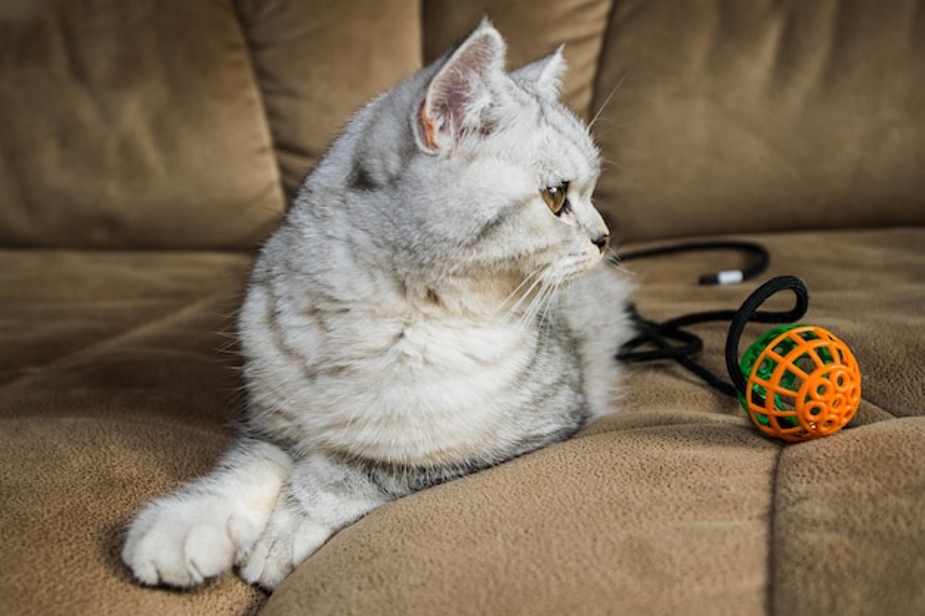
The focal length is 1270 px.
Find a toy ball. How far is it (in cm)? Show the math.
Position in the image: (800, 383)
Endpoints: (741, 367), (860, 398)
Size in the image = √((860 − 741)² + (398 − 367)²) = 123 px
True size ≈ 4.8 cm
Depth = focal length × true size ÷ size in the image = 1270 × 4.8 ÷ 123 = 49.6 cm
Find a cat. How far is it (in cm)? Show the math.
Position in the image: (410, 318)
Endpoints: (197, 584), (560, 48)
Size in the image = √((560 − 197)² + (584 − 48)²) = 647 px
True size ≈ 27.3 cm
Depth = focal length × true size ÷ size in the image = 1270 × 27.3 ÷ 647 = 53.6 cm
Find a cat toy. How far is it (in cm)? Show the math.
Position in the image: (773, 364)
Endpoints: (622, 257), (856, 411)
Size in the image = √((856 − 622)² + (411 − 257)²) = 280 px
True size ≈ 10.8 cm
Depth = focal length × true size ÷ size in the image = 1270 × 10.8 ÷ 280 = 49.0 cm
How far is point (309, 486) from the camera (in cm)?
53.2
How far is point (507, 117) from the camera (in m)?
0.54
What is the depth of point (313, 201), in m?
0.56
